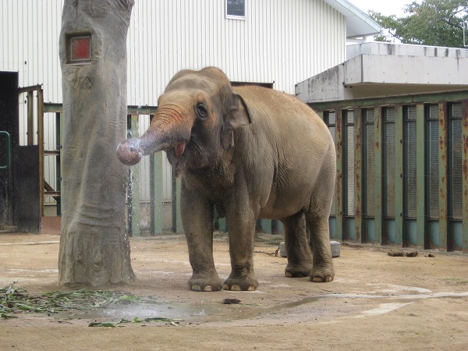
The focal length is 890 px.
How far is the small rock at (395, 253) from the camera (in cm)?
1279.7
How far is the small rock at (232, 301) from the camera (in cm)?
783.2
